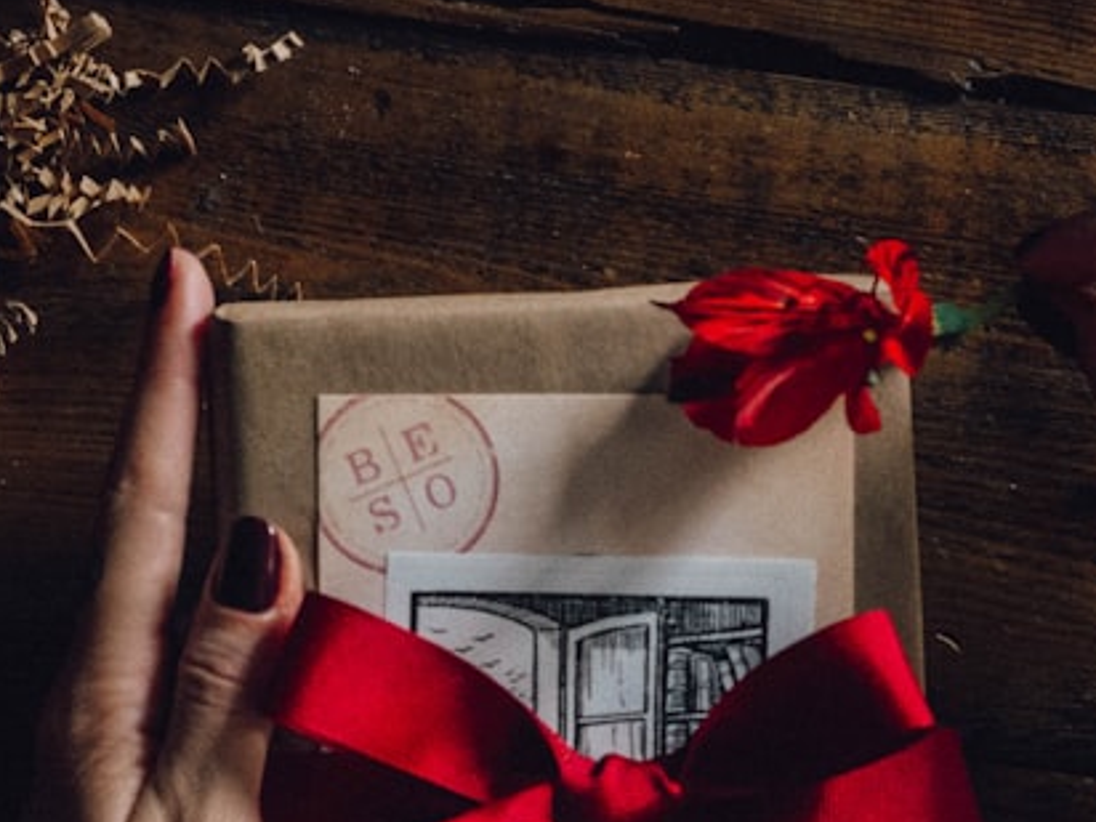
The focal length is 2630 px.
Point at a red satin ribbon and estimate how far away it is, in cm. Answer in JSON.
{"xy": [533, 791], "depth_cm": 48.5}
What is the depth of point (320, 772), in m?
0.497
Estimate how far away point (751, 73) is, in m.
0.557
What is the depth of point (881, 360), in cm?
48.7
